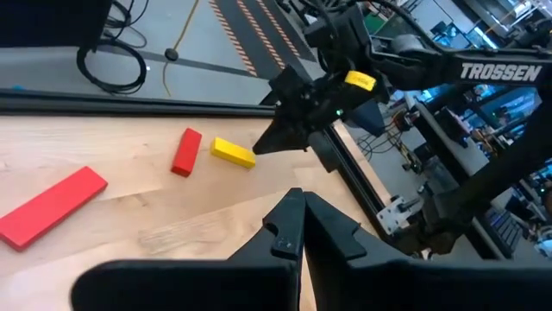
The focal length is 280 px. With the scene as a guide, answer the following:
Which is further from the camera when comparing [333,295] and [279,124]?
[279,124]

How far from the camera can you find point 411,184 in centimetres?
337.1

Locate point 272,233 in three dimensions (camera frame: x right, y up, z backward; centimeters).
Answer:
(-0.1, -1.9, -7.1)

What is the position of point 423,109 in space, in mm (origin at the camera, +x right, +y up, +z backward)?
(565, 191, -1077)

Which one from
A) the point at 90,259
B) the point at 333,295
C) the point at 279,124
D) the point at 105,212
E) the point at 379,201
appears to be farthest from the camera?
the point at 379,201

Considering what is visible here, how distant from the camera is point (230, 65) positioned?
238.8 cm

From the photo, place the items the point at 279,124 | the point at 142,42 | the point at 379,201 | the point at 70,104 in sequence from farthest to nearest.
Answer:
1. the point at 142,42
2. the point at 379,201
3. the point at 279,124
4. the point at 70,104

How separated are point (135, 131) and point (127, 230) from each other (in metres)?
0.138

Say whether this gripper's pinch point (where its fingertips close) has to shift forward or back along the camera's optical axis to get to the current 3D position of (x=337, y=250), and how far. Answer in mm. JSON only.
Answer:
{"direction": "back", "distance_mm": 45}

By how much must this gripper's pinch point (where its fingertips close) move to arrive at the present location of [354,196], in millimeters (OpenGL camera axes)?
(168, -69, -539)

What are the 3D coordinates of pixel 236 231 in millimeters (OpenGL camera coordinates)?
(-57, -100, -385)

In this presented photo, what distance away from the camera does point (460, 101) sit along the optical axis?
1038mm

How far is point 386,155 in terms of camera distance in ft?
11.087

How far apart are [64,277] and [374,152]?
3.239 meters

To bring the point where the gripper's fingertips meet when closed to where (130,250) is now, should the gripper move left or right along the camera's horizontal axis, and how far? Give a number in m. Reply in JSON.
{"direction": "left", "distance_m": 0.163}

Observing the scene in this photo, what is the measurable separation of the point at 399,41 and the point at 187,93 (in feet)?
5.393

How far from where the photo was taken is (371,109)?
7.419 feet

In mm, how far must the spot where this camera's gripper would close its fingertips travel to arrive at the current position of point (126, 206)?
270

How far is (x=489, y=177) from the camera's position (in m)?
0.476

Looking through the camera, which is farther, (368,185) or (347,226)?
(368,185)

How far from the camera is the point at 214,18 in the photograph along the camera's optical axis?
268.9 cm

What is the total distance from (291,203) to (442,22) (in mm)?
4767

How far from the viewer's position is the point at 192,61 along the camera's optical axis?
2.058m

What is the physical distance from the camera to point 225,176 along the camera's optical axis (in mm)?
430

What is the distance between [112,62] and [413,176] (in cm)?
345.3

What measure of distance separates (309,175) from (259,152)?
177mm

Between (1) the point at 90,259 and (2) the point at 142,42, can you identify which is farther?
(2) the point at 142,42
